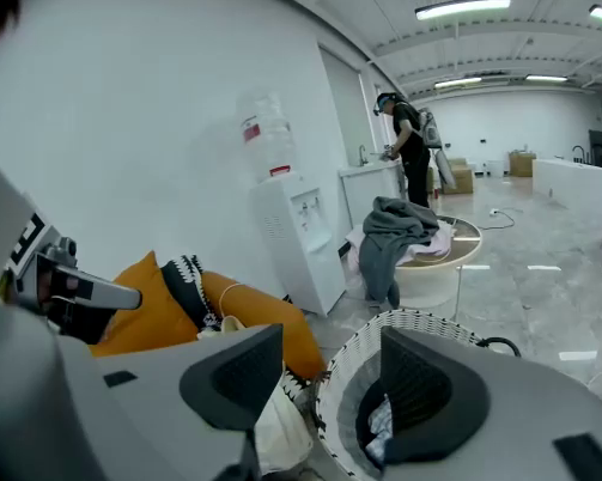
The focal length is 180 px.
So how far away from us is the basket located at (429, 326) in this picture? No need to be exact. Roughly 38 cm from the viewpoint.
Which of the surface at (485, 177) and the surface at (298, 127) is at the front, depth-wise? the surface at (298, 127)
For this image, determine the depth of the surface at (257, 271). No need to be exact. Looks like 108 cm.
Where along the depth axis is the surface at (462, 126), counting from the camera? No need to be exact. 333 cm from the camera.
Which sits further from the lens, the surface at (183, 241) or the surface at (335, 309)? The surface at (335, 309) is deeper.
